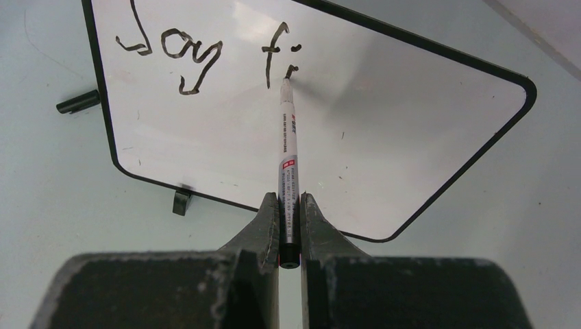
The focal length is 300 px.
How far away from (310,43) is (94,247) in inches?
11.66

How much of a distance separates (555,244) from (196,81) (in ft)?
1.549

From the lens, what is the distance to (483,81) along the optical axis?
19.8 centimetres

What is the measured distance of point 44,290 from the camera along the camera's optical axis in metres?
0.294

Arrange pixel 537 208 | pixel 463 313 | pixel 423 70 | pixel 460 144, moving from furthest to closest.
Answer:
pixel 537 208
pixel 460 144
pixel 423 70
pixel 463 313

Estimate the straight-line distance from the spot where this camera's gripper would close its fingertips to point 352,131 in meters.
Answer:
0.110

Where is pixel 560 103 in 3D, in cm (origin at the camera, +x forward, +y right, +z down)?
(40.0, 36.7, -8.6)

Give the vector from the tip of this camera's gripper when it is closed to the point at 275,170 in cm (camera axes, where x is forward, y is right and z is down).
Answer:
(12.7, -1.5, -1.3)

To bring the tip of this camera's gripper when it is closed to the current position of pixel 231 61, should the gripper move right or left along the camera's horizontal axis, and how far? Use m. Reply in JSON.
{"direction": "left", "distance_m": 0.042}

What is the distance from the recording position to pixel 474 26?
1.294 ft

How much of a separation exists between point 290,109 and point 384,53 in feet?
0.242

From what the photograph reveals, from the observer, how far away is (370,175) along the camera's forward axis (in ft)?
0.871

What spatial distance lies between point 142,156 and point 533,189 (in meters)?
0.472

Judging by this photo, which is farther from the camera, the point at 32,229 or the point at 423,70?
the point at 32,229

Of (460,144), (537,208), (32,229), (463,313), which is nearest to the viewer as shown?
(463,313)

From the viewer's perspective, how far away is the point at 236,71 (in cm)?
21.2

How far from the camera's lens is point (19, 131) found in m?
0.305

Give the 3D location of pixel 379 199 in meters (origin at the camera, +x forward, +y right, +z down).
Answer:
(0.284, 0.084, 0.032)

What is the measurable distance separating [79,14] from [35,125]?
132mm

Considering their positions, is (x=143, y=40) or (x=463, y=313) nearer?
(x=463, y=313)

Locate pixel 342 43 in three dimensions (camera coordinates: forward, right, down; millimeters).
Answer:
(192, 32, -80)

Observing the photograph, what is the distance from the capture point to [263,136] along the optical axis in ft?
0.824

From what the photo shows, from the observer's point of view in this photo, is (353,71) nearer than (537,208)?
Yes

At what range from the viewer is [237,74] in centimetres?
21.4

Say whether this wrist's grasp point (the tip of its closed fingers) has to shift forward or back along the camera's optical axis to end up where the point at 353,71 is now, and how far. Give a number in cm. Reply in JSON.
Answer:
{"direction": "forward", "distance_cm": 5.5}

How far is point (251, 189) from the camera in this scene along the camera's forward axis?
297 millimetres

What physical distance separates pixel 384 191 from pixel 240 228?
158 mm
